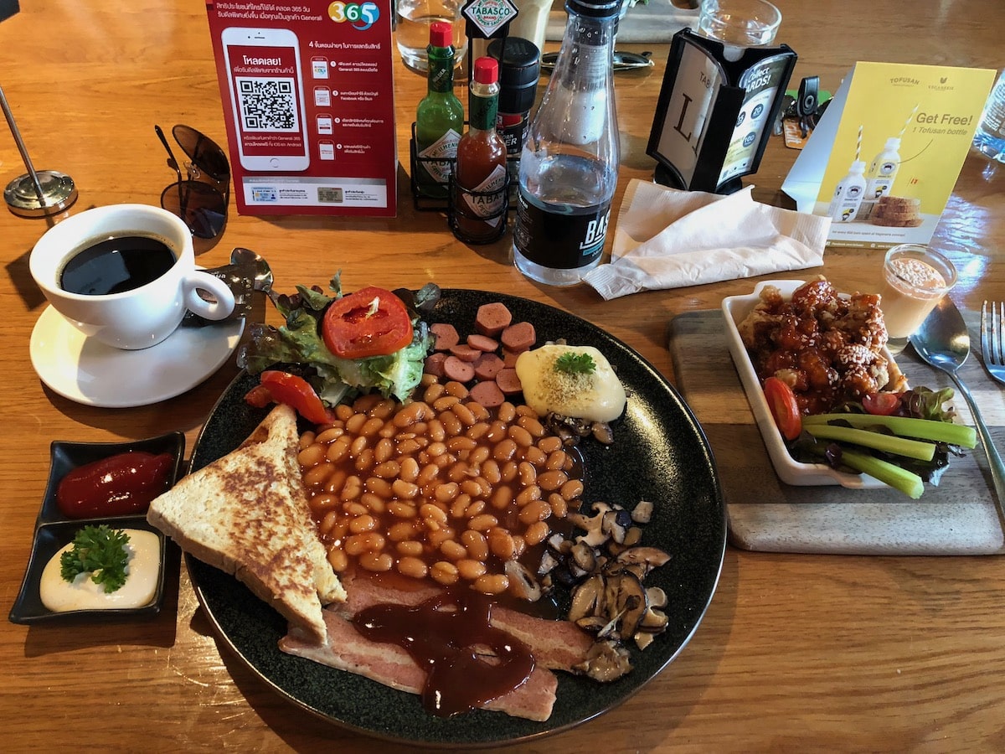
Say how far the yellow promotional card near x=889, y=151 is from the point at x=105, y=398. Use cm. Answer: Just about 57.1 cm.
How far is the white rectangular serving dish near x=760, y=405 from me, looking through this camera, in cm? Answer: 63.2 cm or so.
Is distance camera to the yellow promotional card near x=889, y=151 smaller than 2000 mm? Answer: Yep.
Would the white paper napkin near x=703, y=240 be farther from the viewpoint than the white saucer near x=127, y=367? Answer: Yep.
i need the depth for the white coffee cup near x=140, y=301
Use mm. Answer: Estimated at 599 mm.
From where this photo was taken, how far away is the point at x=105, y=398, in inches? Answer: Maybe 24.3 in.
